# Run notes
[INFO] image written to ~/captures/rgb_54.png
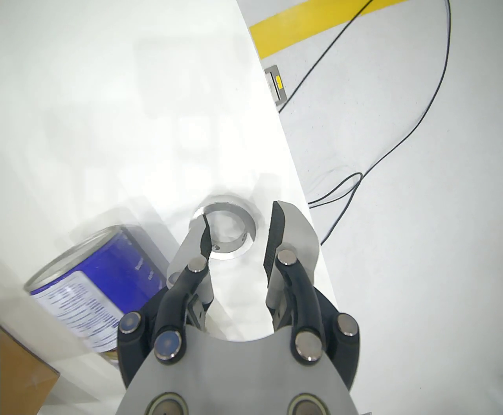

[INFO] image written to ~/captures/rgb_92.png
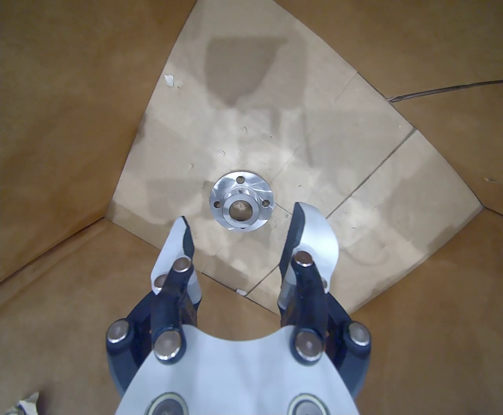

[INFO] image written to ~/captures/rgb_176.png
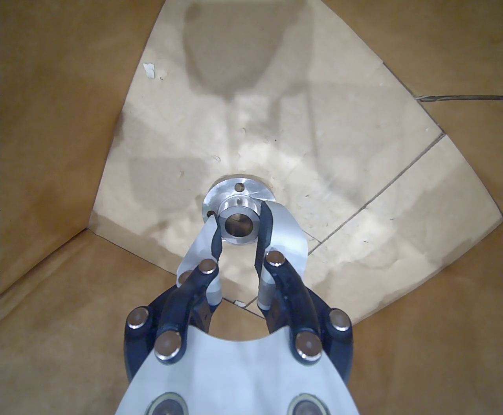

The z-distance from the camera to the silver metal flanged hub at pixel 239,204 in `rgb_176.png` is 13 cm.
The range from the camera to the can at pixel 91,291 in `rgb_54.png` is 11 cm.
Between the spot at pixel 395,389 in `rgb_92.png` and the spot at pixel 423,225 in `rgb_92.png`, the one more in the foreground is the spot at pixel 395,389 in `rgb_92.png`.
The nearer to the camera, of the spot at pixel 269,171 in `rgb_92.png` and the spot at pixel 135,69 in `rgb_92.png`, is the spot at pixel 135,69 in `rgb_92.png`.
